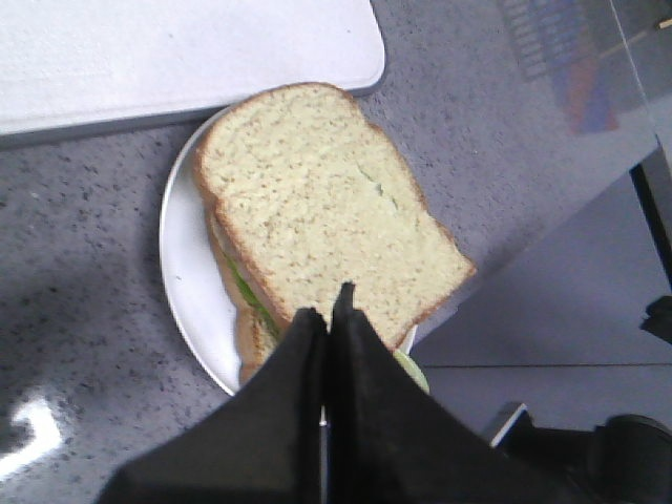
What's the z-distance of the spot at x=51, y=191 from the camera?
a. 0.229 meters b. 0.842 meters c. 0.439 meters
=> a
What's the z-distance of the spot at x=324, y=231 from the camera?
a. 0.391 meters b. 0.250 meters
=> b
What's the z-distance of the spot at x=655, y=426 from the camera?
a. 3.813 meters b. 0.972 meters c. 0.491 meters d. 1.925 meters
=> c
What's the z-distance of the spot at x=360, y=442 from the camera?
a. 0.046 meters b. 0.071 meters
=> b
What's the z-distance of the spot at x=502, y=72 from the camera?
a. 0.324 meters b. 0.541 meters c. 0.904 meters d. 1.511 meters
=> b
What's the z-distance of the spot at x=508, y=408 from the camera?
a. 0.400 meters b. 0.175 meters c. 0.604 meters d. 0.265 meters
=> c
